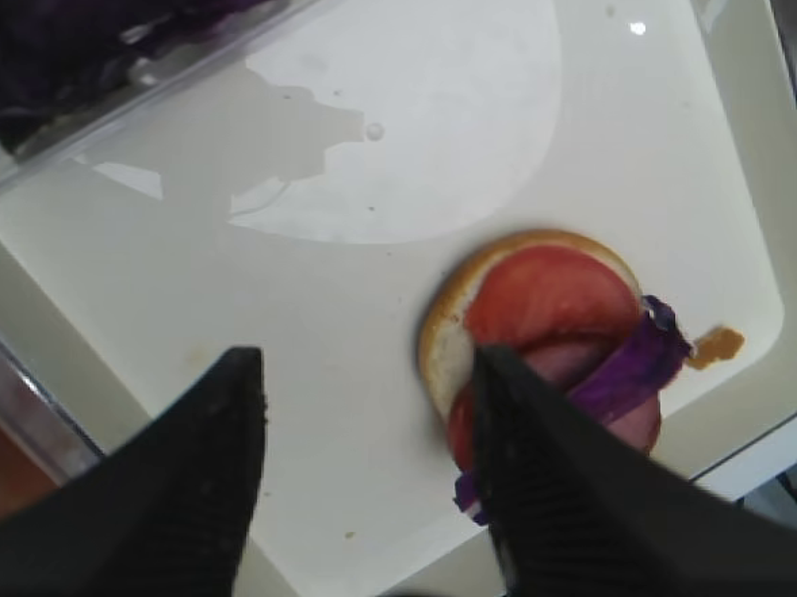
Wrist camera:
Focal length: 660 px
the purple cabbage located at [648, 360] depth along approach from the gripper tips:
8.6 centimetres
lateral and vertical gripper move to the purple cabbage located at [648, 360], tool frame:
9.3 centimetres to the right and 4.6 centimetres down
